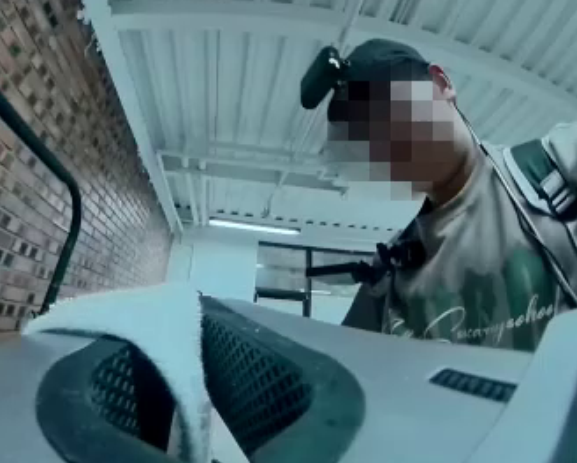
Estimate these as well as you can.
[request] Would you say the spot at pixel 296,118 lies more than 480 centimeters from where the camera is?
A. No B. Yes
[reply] A.
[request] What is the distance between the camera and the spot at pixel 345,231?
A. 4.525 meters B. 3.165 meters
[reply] A.
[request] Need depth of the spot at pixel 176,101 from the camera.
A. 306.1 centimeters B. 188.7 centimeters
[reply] B.
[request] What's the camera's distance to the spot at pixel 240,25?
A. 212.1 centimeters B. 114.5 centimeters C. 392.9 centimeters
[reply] B.
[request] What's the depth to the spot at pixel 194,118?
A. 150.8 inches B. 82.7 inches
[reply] B.
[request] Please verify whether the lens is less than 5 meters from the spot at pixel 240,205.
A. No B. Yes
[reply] B.
